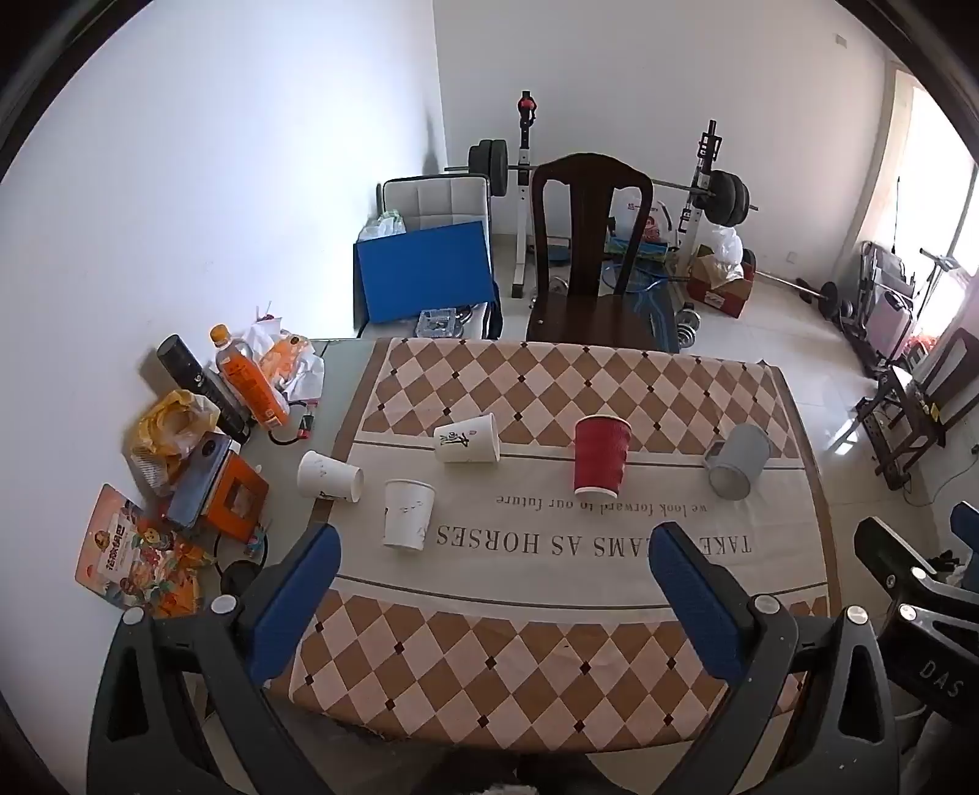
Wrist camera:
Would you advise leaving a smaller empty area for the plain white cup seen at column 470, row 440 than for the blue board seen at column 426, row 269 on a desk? Yes
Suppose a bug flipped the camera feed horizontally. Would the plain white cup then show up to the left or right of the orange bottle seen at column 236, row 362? Left
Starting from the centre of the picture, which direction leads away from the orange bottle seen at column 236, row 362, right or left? Right
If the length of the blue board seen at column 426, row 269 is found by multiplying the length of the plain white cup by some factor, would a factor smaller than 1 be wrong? Yes
